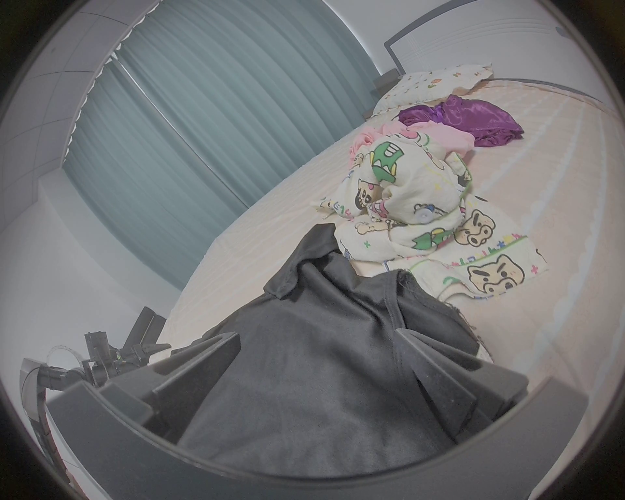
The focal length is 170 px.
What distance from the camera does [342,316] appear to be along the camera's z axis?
166mm

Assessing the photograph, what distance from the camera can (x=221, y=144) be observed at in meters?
1.176

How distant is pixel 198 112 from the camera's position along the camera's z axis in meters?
0.981

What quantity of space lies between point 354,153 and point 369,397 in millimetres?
420

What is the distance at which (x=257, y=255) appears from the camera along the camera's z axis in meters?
0.438

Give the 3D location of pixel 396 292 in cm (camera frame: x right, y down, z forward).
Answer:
(7.1, 3.5, 12.9)

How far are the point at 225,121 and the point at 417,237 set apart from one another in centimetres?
161.7

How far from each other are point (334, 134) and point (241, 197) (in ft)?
3.301

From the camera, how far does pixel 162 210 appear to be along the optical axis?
4.547 ft

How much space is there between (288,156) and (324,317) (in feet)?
4.805

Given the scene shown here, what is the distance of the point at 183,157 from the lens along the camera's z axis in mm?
1162

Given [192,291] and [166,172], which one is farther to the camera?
[166,172]

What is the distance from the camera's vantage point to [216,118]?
3.436ft

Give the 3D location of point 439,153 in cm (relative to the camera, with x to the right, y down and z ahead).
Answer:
(15.5, -11.8, 15.7)

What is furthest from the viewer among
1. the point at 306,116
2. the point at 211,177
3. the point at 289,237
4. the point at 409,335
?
the point at 211,177

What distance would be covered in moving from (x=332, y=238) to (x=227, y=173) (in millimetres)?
1494

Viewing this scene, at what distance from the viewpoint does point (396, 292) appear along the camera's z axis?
0.130 metres

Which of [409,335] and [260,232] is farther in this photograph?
[260,232]

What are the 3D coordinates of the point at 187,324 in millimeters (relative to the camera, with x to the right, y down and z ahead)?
(-402, 240, 441)

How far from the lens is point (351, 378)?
12.0cm

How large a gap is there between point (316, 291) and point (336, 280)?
3.0 centimetres

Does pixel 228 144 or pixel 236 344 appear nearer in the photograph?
pixel 236 344

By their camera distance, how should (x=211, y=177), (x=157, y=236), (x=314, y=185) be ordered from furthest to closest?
(x=157, y=236), (x=211, y=177), (x=314, y=185)
